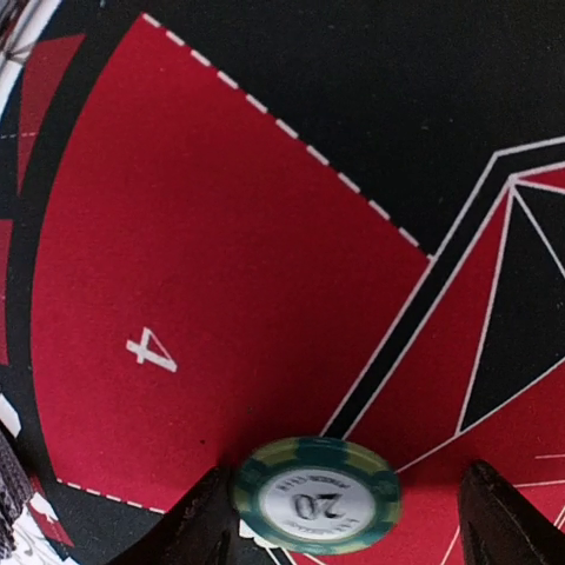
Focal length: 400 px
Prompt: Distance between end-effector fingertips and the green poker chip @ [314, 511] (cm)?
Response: 1.3 centimeters.

